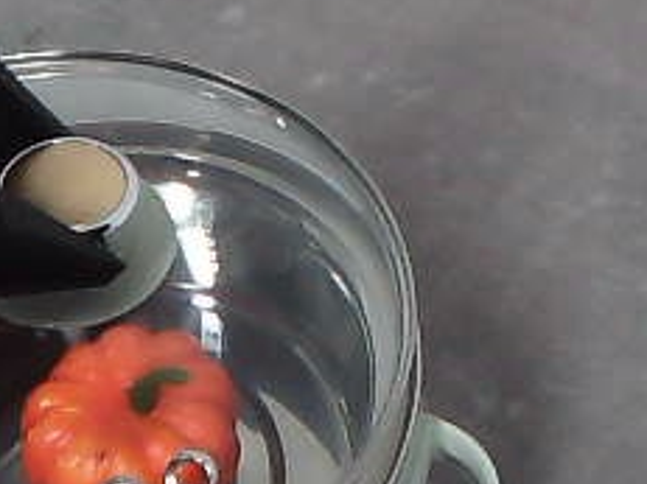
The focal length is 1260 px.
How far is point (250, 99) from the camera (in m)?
0.506
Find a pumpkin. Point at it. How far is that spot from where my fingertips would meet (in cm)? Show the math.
Where the fingertips would meet: pixel (410, 351), depth ≈ 13.4 cm
Pumpkin: pixel (130, 429), depth ≈ 45.0 cm
Ahead = object depth - fingertip depth = 45.0 - 13.4 = 31.6 cm
Right of the fingertips ≈ -10.0 cm
Down from the fingertips ≈ 8.9 cm
Straight-line distance = √(ahead² + right² + down²) = √(31.6² + (-10.0)² + 8.9²) = 34.3 cm
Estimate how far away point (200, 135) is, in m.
0.516
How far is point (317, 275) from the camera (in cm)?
50.9
